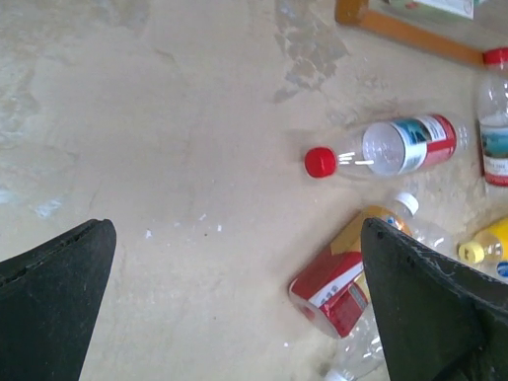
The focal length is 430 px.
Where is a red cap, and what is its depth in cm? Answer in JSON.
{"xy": [320, 159], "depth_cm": 42.8}
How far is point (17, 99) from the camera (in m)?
0.33
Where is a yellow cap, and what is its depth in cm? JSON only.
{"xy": [471, 250], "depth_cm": 59.6}
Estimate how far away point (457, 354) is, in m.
0.08
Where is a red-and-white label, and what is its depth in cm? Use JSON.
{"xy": [505, 141], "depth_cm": 57.6}
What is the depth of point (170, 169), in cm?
39.3
